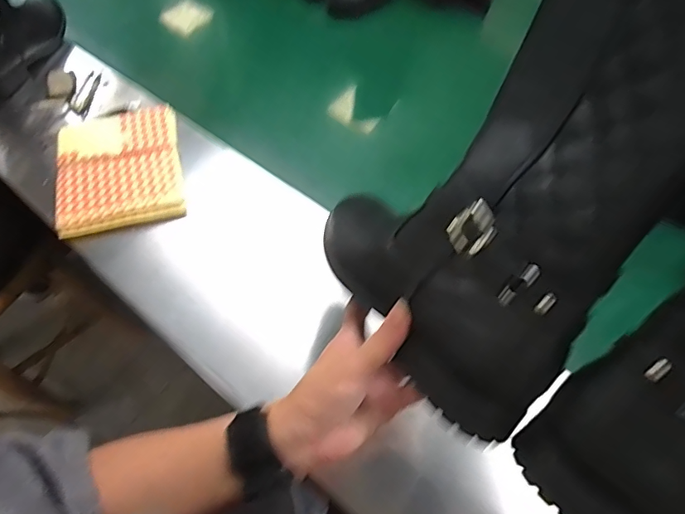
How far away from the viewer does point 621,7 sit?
264 millimetres

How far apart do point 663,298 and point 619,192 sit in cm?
5.8

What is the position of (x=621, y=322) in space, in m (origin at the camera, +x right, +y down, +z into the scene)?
(0.145, 0.034, 0.278)

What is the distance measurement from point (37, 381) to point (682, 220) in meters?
1.18

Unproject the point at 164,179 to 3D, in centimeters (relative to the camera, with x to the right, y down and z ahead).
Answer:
(-23.5, -10.1, 58.3)

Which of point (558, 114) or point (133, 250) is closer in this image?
point (558, 114)

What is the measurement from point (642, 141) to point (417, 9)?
0.80 m

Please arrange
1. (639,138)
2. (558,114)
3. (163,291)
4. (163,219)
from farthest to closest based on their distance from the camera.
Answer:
(163,219) > (163,291) > (558,114) > (639,138)

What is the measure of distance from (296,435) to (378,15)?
84.8 cm

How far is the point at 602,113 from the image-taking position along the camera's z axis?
0.893ft

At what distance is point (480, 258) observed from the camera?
11.91 inches

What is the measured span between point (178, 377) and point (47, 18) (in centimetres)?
90.3

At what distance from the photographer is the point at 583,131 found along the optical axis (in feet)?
0.92

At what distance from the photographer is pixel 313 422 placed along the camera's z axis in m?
0.33

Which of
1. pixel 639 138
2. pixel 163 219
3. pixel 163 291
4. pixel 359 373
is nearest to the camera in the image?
pixel 639 138

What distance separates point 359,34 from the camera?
0.95 meters

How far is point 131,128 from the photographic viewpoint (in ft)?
2.04

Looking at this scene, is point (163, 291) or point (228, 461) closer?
point (228, 461)

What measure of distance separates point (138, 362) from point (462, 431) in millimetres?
1139

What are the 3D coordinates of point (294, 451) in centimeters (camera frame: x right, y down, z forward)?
(-3.7, 13.8, 33.7)

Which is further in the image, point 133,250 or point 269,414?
point 133,250

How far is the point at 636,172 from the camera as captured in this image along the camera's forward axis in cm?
25.5

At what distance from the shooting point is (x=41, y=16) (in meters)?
0.72
